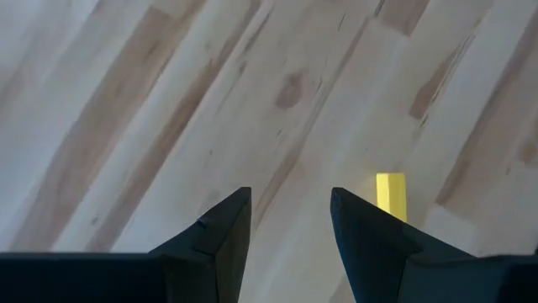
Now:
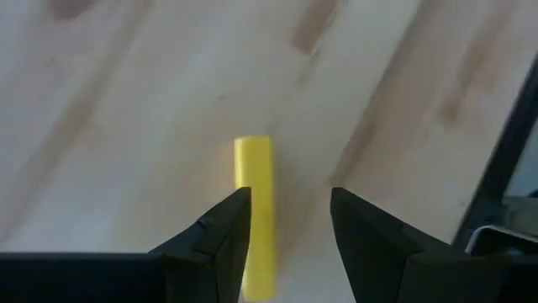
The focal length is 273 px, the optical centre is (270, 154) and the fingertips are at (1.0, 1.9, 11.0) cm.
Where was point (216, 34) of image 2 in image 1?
[363, 111]
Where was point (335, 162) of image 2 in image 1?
[440, 188]
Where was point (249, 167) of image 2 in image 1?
[391, 192]
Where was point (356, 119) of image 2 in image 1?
[454, 158]
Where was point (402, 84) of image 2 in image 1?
[488, 133]
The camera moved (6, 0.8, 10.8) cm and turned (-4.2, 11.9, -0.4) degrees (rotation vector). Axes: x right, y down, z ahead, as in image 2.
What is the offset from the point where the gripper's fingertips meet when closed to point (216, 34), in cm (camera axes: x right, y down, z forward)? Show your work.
In image 1: (363, 111)
Lens distortion: small
Corrected for the turn = (363, 111) rotated by (4.2, -11.9, 0.4) degrees = (304, 93)
Disparity in x = 304 − 216 = 88 px
Pixels from centre = 304 − 270 = 34 px
Depth = (focal length × move right − pixels from centre × move ahead) ÷ disparity = (273 × 6 − 34 × 10.8) ÷ 88 = (1638 − 367.2) ÷ 88 = 1270.8 ÷ 88 = 14.4 cm
Right of the camera = (x − centre x) × depth ÷ focal length = (216 − 270) × 14.4 ÷ 273 = -2.8 cm
Down from the camera = (y − centre y) × depth ÷ focal length = (34 − 154) × 14.4 ÷ 273 = -6.3 cm
From the fingertips = (right, down, depth) − fingertips = (-2.8, -6.3, 14.4) − (1.0, 1.9, 11.0) = (-3.8, -8.2, 3.4) cm
Is that point where the fingertips would close? no
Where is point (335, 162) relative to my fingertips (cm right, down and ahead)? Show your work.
In image 1: (440, 188)
Lens distortion: small, but the shift is too small to rely on once the turn is undone
Depth by eye ≈ 15.5 cm
Right of the camera = (x − centre x) × depth ÷ focal length = (335 − 270) × 15.5 ÷ 273 = 3.7 cm
Down from the camera = (y − centre y) × depth ÷ focal length = (162 − 154) × 15.5 ÷ 273 = 0.5 cm
From the fingertips = (right, down, depth) − fingertips = (3.7, 0.5, 15.5) − (1.0, 1.9, 11.0) = (2.7, -1.4, 4.5) cm
Is that point where the fingertips would close? no
